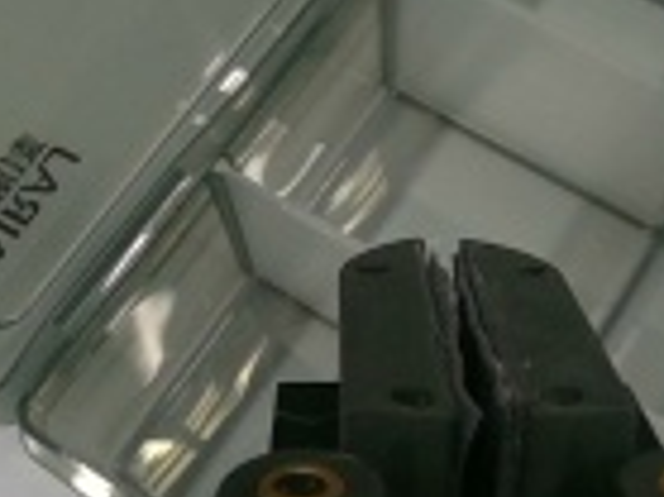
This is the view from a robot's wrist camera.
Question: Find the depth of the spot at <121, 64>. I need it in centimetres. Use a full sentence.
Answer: Along the camera's viewing axis, the spot at <121, 64> is 21.2 centimetres out.

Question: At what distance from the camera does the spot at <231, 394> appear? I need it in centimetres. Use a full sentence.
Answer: Looking through the camera, the spot at <231, 394> is about 18.8 centimetres away.

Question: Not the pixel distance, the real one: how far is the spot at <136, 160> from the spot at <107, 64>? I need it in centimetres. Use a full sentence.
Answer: A straight line from the spot at <136, 160> to the spot at <107, 64> would be 2.7 centimetres long.

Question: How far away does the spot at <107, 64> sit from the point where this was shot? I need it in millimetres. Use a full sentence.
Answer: Looking through the camera, the spot at <107, 64> is about 213 millimetres away.

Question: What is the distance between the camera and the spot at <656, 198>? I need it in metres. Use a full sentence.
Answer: The z-distance from the camera to the spot at <656, 198> is 0.186 metres.

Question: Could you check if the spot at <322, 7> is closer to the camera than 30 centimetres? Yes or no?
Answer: Yes.

